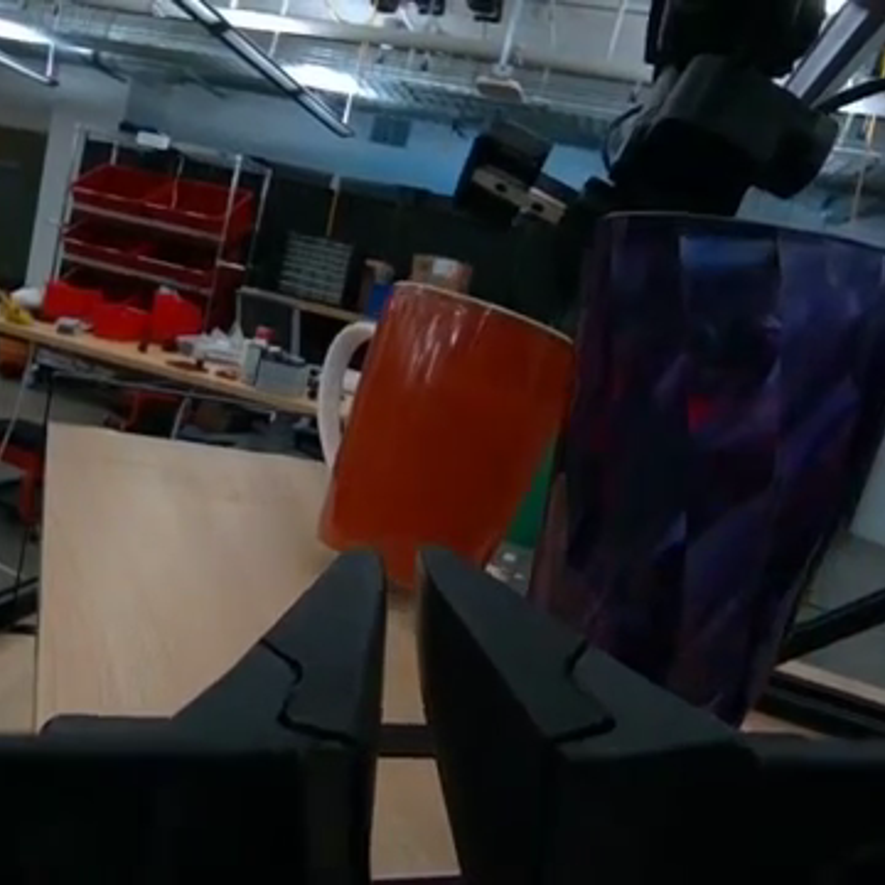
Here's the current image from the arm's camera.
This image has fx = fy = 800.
<question>Of the mug at <468, 453> and the purple tumbler at <669, 456>, how many sit further right in the photo than the purple tumbler at <669, 456>: one or none?</question>
<answer>None.</answer>
<question>If you were aiming the camera, would you swing it right or left to put the purple tumbler at <669, 456> dead centre?</question>
<answer>Right.</answer>
<question>To place a caption next to the mug at <468, 453> outside the gap between the mug at <468, 453> and the gripper, should it sit to the left or right of the mug at <468, 453>?</question>
<answer>Right.</answer>
